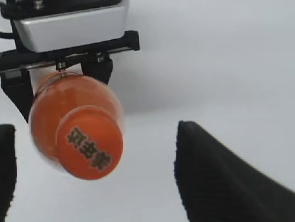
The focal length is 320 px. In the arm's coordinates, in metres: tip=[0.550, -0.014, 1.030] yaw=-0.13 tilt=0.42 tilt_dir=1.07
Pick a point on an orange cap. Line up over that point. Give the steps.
Orange cap: pixel (88, 143)
Where the gripper would land: (88, 135)
Gap right in the image: about -0.001 m
Gap up in the image: about -0.003 m
Image right, in the arm's axes = (cos(yaw), sin(yaw)) = (cos(-0.13), sin(-0.13)) = (0.992, -0.130)
Image up, in the arm's axes = (-sin(yaw), cos(yaw)) = (0.130, 0.992)
Move = gap right * image right + gap up * image up = -0.001 * (0.992, -0.130) + (-0.003) * (0.130, 0.992) = (-0.001, -0.003) m
Goal = tip + move = (0.550, -0.014) + (-0.001, -0.003) = (0.549, -0.017) m
Length of the move = sqrt((-0.001)^2 + (-0.003)^2) = 0.003 m
Lined up before the move (within 0.02 m)? 0.003 < 0.02, so yes
